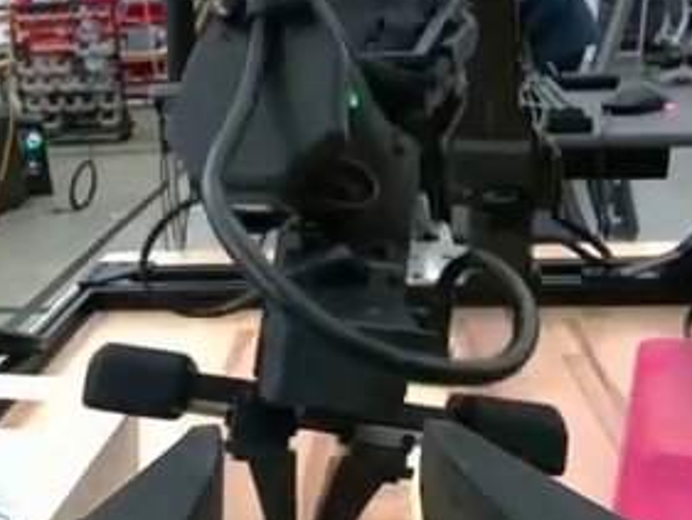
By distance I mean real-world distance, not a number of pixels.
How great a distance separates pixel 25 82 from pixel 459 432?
216.53 inches

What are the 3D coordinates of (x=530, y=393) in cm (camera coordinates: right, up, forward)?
(12.1, -9.0, 54.6)

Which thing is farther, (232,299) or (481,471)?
(232,299)

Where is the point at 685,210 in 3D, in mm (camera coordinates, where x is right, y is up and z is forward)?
(1314, 184, 3305)

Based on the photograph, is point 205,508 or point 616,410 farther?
point 616,410

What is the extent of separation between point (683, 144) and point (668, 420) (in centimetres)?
74.2

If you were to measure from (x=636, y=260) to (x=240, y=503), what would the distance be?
452 mm

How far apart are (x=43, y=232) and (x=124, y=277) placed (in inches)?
135.21

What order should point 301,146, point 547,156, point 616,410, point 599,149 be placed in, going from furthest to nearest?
point 599,149, point 547,156, point 616,410, point 301,146

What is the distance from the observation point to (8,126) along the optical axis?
4.14 m

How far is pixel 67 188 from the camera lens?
15.408 ft

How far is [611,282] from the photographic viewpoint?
0.69 m

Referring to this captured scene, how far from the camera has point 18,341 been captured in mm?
577

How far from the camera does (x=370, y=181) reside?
0.947ft

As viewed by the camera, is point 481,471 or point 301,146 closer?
point 481,471

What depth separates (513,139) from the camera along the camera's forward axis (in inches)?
25.01

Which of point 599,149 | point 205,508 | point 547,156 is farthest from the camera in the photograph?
point 599,149

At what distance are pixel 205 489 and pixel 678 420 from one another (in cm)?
43.2

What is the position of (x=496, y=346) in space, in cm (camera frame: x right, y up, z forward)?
(11.2, -6.6, 61.8)

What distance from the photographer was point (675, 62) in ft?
17.13

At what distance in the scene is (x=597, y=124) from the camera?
1.14 metres

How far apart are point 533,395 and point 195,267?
1.186ft

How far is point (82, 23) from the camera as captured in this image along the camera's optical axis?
4.99 meters
